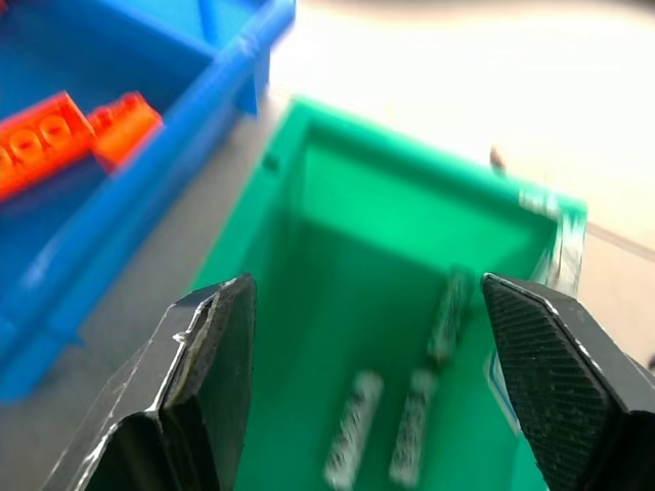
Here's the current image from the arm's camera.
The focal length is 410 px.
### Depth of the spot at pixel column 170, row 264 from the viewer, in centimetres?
20.1cm

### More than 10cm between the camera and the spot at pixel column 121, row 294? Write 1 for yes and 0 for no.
1

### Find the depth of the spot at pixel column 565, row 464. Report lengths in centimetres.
6.7cm

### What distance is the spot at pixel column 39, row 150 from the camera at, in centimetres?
20.1cm

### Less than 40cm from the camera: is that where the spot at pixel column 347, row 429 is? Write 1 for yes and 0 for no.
1

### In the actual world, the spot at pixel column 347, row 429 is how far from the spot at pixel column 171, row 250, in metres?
0.121m

